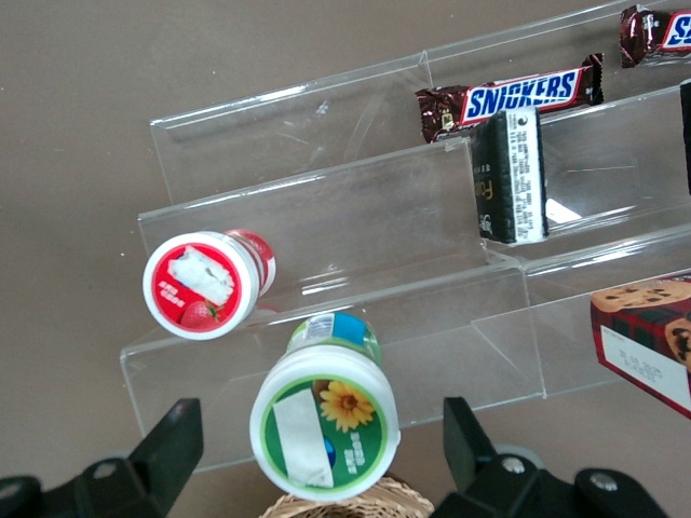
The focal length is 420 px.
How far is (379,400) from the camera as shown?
14.7 cm

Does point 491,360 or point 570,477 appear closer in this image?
point 491,360

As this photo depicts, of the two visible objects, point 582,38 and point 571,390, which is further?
point 582,38

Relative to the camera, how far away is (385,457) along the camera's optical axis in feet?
0.487

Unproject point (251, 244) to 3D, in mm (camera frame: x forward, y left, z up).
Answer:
(253, 60, 9)

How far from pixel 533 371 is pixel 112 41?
421mm

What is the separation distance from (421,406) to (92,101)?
372mm

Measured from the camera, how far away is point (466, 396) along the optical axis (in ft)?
0.784

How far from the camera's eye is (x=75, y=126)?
366mm

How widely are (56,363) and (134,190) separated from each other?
0.180m

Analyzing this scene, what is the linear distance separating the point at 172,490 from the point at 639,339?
195 millimetres

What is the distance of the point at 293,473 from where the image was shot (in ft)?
0.487

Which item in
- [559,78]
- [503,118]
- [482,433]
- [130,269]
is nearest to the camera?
[482,433]

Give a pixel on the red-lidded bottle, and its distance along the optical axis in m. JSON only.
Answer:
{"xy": [206, 283], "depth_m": 0.205}

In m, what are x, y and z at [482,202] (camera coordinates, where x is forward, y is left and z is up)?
(0.259, -0.082, 0.036)

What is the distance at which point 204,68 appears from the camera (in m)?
0.361

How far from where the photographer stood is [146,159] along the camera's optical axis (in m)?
0.369

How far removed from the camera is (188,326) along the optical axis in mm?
208

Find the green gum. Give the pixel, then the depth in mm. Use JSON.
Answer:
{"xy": [325, 419], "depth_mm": 147}
